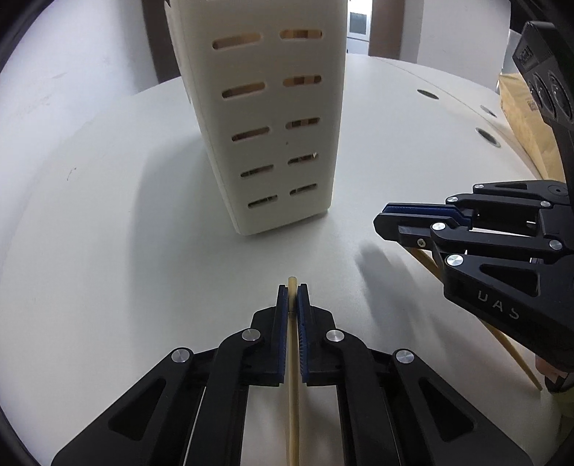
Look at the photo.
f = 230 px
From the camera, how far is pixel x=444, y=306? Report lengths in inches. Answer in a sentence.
The range from the camera to pixel x=444, y=306 is 5.2 inches.

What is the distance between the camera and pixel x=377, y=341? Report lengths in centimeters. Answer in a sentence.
Seen from the camera, pixel x=377, y=341 lies at a depth of 12.5 centimeters.

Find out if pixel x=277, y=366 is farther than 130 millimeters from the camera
No

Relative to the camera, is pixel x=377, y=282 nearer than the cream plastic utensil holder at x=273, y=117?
No

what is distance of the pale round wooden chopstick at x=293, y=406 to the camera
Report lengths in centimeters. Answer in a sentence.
From where the picture was taken, the pale round wooden chopstick at x=293, y=406 is about 9.8 centimeters away.

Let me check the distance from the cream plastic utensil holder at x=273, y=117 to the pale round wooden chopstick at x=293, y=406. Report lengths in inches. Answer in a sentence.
The segment joining the cream plastic utensil holder at x=273, y=117 and the pale round wooden chopstick at x=293, y=406 has a length of 6.3 inches.

